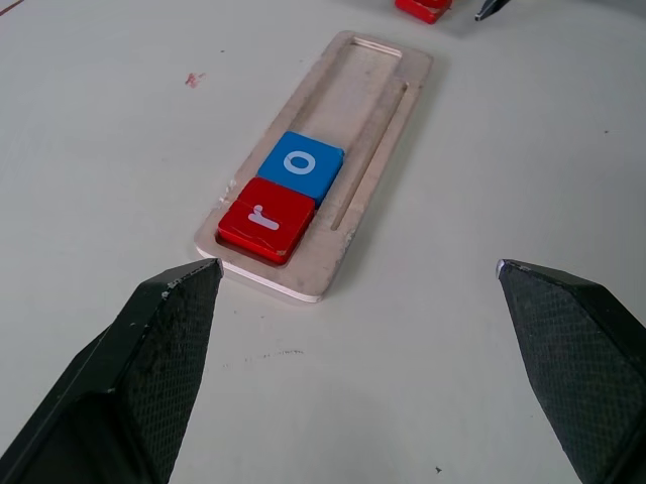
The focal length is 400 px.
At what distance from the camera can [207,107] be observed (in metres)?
0.200

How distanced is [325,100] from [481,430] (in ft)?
0.548

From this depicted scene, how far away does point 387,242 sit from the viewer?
170mm

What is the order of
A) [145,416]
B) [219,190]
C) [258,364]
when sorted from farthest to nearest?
[219,190] > [258,364] > [145,416]

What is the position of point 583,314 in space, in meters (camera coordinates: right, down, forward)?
(0.046, 0.012, 0.071)

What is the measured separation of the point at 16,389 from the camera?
13.3 centimetres

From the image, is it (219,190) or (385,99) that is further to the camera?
(385,99)

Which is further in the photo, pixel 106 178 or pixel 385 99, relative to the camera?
pixel 385 99

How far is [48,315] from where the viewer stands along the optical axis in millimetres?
147

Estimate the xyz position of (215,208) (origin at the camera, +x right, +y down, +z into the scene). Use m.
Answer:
(-0.047, -0.016, 0.169)

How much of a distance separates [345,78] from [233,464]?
0.627ft

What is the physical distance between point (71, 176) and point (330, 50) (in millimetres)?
148

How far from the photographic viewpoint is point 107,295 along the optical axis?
15.2 centimetres

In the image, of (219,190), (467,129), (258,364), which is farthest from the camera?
(467,129)

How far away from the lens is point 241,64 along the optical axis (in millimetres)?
216

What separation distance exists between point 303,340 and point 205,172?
0.088 meters

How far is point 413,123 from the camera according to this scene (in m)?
0.204

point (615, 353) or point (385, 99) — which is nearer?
point (615, 353)

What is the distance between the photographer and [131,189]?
17.4cm

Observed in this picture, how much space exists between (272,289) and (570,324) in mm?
109

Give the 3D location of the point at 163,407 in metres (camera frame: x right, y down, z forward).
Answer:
(-0.028, 0.028, 0.067)

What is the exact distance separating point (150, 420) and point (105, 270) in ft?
0.365

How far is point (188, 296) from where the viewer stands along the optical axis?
0.079 m
